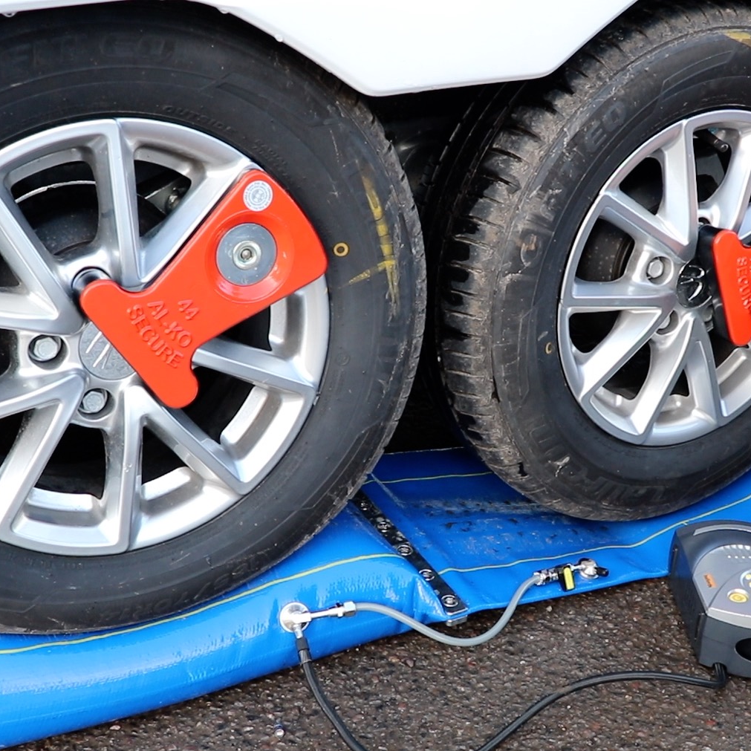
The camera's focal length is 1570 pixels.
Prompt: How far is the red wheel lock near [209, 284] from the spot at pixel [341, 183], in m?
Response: Around 0.141 m, point to point.

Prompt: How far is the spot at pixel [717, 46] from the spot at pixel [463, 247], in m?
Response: Around 0.296 m, point to point.

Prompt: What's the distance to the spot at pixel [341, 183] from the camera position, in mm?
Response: Its depth is about 1328 mm.

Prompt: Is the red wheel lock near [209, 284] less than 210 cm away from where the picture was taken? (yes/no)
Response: Yes

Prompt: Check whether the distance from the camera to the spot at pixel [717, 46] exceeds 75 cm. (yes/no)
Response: Yes

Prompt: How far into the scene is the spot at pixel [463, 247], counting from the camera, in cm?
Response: 142.8 cm from the camera.

